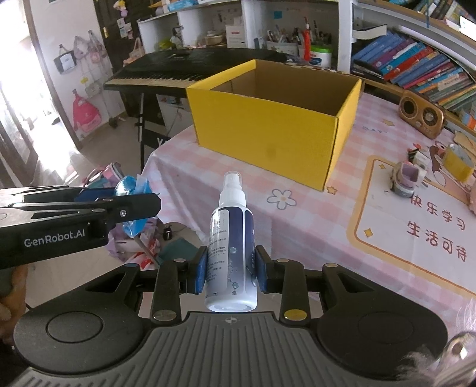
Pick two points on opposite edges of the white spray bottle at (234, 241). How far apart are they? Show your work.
Real span ≈ 2.7 cm
Edges: (209, 241), (254, 241)
Apparent span = 254 - 209 = 45 px
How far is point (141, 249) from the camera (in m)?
1.03
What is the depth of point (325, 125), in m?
0.23
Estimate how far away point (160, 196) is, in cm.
49.3
